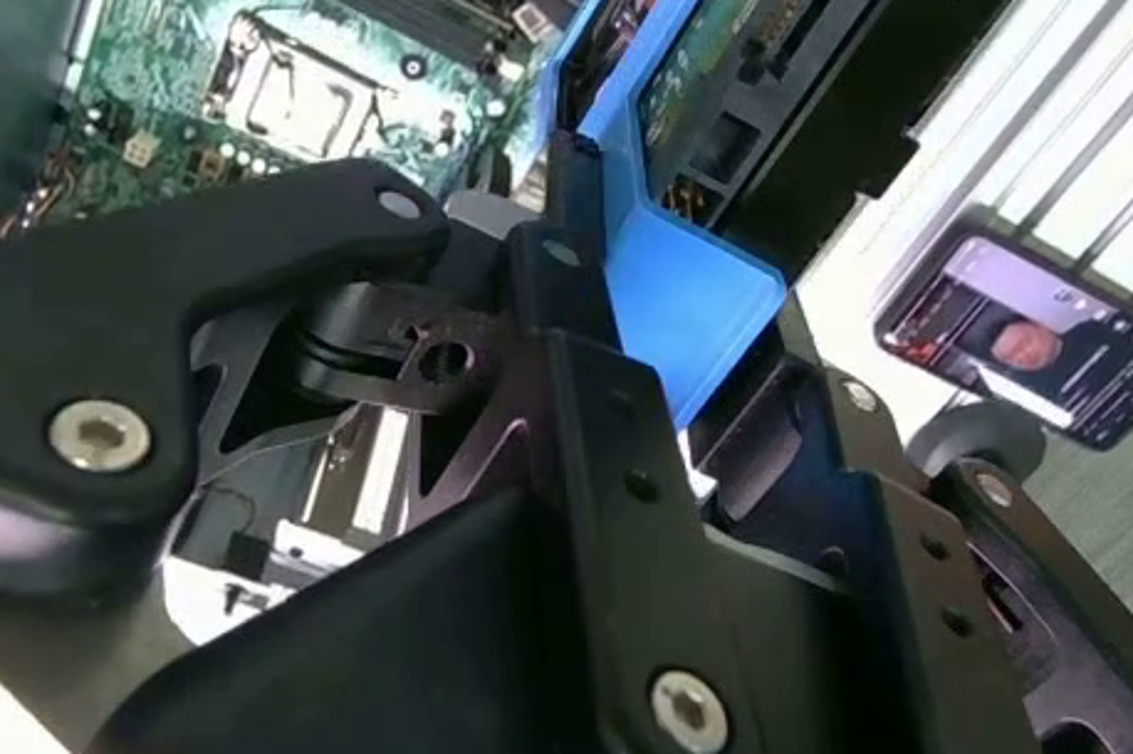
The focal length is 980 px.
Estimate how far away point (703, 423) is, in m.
0.14
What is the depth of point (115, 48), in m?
0.41
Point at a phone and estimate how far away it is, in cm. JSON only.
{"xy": [1013, 330], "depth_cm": 49.1}
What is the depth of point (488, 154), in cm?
40.8
